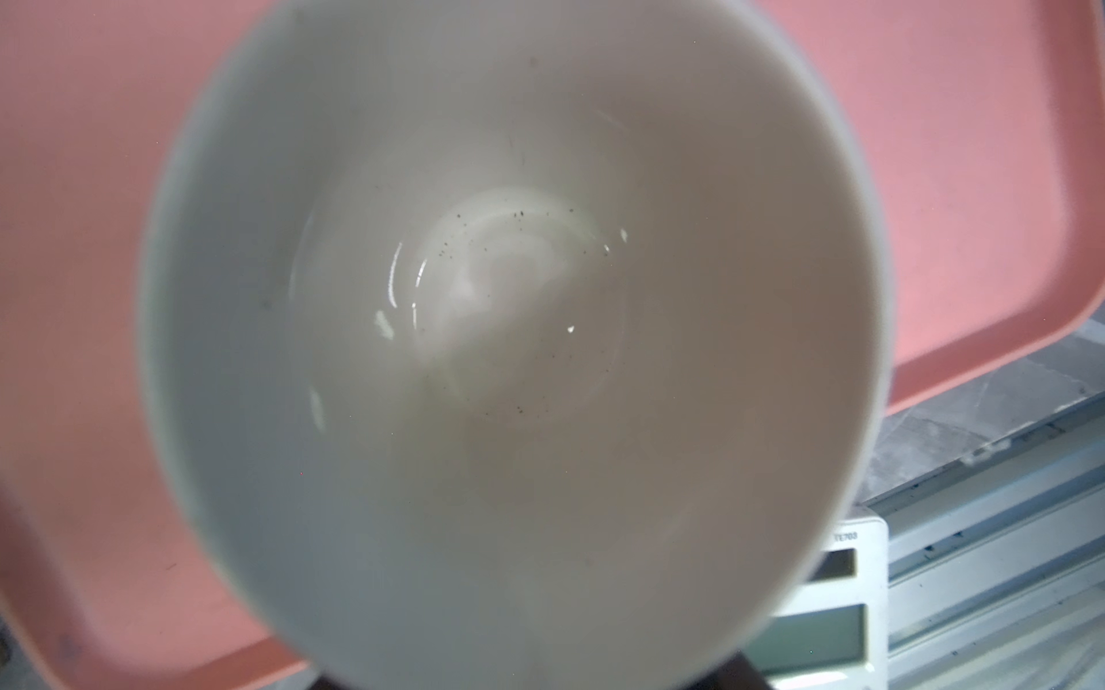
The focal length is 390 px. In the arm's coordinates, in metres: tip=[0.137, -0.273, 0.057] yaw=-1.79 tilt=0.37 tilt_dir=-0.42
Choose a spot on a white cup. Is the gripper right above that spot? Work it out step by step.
White cup: at (515, 305)
Where the gripper would land: (525, 479)
Error right in the picture: about -0.004 m
Error up in the picture: about 0.058 m
Picture right, in the arm's axes = (cos(yaw), sin(yaw)) = (cos(-1.79), sin(-1.79)) = (-0.217, -0.976)
Picture up, in the arm's axes = (-sin(yaw), cos(yaw)) = (0.976, -0.217)
Move = error right * picture right + error up * picture up = -0.004 * (-0.217, -0.976) + 0.058 * (0.976, -0.217) = (0.057, -0.009) m
Target = tip + move = (0.137, -0.273) + (0.057, -0.009) = (0.194, -0.282) m
Distance to move = sqrt(0.057^2 + (-0.009)^2) = 0.058 m
Lined up (within 0.02 m)? 0.058 >= 0.02, so no
